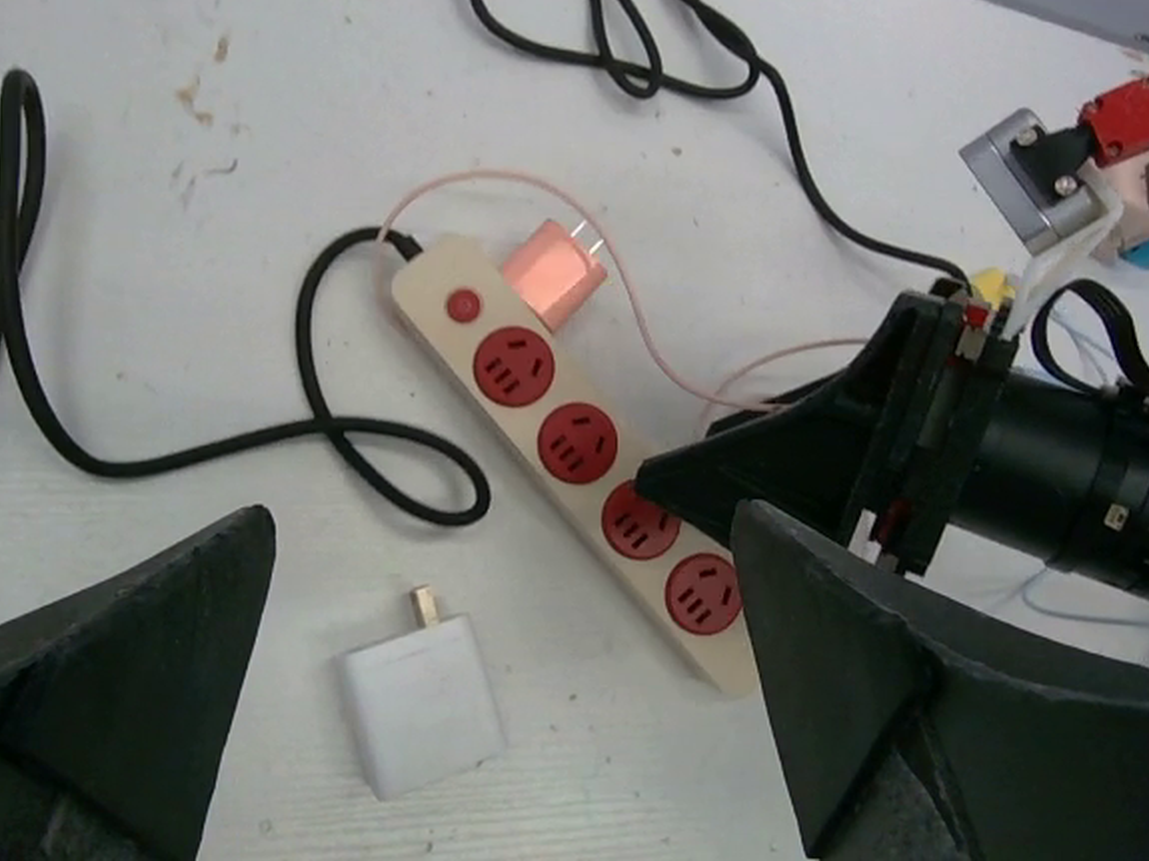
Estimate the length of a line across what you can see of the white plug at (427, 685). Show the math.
Actual span ≈ 5.3 cm
Endpoints: (349, 710), (483, 669)
Apparent span = sqrt((483 - 349)^2 + (710 - 669)^2) = 140 px
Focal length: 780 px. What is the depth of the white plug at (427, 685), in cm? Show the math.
Distance from the camera = focal length * actual span / apparent span = 780 * 5.3 / 140 = 29.5 cm
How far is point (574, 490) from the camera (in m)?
0.348
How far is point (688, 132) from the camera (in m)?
0.474
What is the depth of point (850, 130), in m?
0.527
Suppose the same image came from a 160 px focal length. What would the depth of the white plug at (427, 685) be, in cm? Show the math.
Distance from the camera = focal length * actual span / apparent span = 160 * 5.3 / 140 = 6.1 cm
